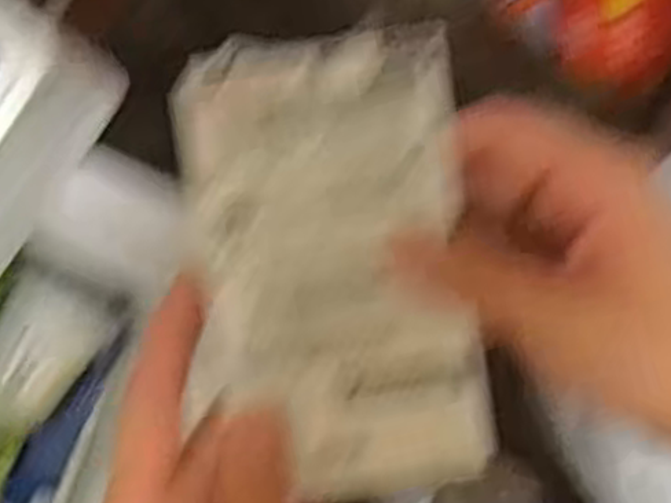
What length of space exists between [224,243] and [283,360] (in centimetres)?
4.0

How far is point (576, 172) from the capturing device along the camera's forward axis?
0.310 m

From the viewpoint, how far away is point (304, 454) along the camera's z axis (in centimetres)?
32.0

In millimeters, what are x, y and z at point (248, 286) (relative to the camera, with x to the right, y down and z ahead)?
(-26, 11, 319)

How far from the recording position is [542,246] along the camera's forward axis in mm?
319

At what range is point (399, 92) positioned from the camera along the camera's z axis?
32.0 centimetres

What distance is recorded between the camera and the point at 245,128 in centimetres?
31.6

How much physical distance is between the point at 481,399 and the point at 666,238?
0.073 metres

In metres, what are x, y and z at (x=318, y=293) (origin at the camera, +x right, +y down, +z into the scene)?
(-0.005, 0.013, 0.323)

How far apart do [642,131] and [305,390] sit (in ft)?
3.739

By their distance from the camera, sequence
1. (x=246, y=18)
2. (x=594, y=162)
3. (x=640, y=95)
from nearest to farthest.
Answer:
(x=594, y=162) → (x=640, y=95) → (x=246, y=18)

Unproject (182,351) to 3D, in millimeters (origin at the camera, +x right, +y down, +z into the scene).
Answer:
(-45, 30, 313)

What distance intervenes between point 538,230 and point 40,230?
0.506 m

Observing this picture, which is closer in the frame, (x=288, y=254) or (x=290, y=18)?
(x=288, y=254)

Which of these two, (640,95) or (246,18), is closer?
(640,95)

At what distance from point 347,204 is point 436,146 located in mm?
32

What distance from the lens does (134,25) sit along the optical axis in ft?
5.129

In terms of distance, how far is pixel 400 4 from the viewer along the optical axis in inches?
60.15

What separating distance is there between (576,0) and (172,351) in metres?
1.106

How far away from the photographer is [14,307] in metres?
0.783

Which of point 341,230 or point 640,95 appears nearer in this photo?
point 341,230

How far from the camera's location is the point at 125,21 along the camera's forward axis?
1559 mm

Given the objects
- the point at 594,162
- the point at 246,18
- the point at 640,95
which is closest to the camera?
the point at 594,162
